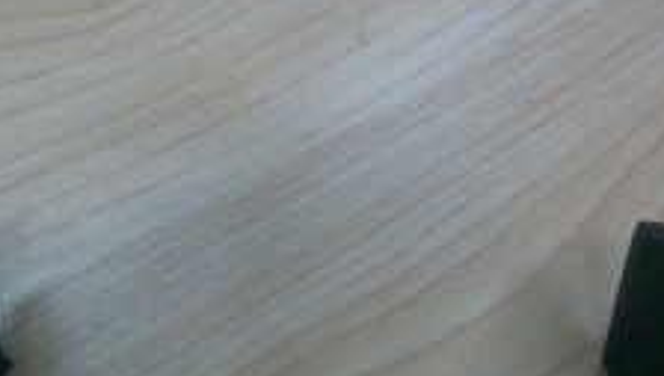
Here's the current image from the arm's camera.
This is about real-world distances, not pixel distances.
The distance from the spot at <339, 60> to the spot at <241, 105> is 2.1 cm.
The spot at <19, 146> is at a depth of 10.5 cm.
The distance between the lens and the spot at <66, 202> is 10.2 cm.
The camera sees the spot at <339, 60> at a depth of 12.2 cm.
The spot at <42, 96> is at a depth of 11.1 cm.
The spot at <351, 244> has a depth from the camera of 10.5 cm.
